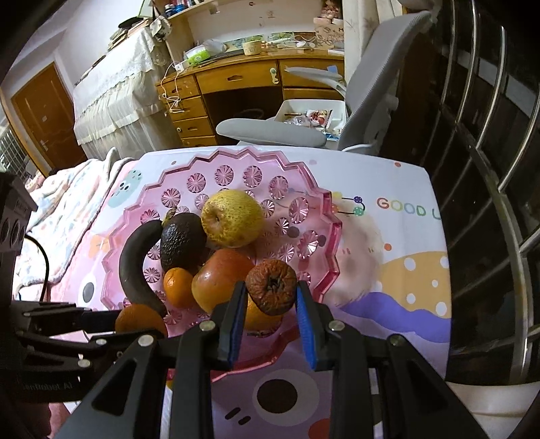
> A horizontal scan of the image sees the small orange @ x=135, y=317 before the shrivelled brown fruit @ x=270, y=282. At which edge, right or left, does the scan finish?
Right.
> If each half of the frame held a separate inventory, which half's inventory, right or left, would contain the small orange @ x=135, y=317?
Left.
